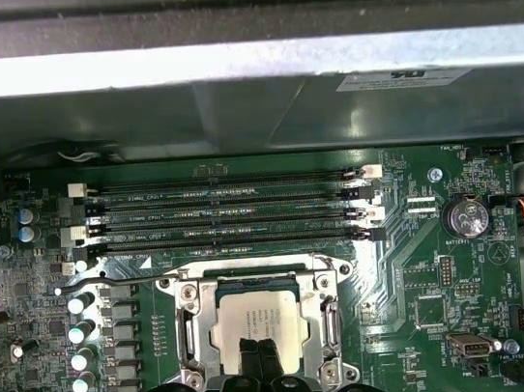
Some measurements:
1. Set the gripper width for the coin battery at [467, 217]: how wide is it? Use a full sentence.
The estimated width of the coin battery at [467, 217] is 2.5 cm.
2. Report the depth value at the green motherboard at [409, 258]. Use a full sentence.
The green motherboard at [409, 258] has a depth from the camera of 20.2 cm.
